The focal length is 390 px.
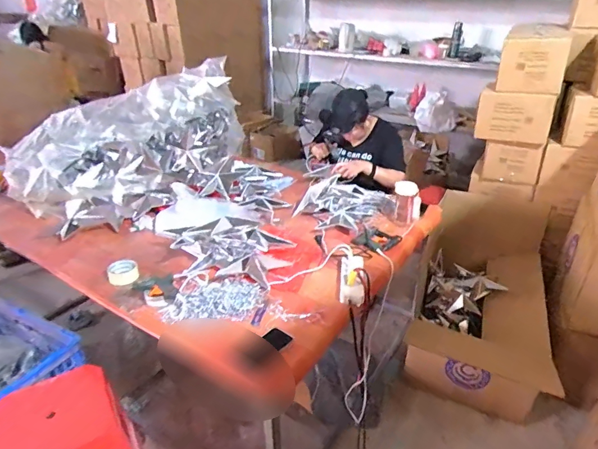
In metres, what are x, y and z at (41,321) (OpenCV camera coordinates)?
(-1.005, 0.381, 1.632)

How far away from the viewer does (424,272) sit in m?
2.044

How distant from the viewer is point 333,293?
45.76 inches

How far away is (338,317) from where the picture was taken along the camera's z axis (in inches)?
43.94

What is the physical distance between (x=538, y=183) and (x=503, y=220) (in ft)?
0.830

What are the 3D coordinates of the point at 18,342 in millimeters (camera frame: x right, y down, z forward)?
(-1043, 444, 1564)

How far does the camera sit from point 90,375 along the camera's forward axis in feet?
4.155

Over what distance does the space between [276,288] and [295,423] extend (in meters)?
0.555

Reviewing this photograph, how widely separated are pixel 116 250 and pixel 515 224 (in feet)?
6.218

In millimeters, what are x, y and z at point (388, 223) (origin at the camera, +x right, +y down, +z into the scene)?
(359, -5, 1544)

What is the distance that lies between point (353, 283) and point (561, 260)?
4.027 feet

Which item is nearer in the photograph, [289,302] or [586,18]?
[289,302]

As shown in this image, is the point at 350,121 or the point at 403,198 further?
the point at 350,121

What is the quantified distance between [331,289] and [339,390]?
1.605 ft

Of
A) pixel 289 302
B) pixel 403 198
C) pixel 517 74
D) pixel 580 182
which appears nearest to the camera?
pixel 289 302

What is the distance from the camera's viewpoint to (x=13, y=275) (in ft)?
7.809

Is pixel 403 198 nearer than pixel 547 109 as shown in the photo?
Yes

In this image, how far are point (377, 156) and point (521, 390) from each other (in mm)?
1220

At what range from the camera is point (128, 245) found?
4.620 ft

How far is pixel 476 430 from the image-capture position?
5.064 ft

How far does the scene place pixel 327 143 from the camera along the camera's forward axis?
77.22 inches

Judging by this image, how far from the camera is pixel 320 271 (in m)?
1.263

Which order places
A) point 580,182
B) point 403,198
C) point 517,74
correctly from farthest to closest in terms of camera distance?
point 580,182 > point 517,74 > point 403,198
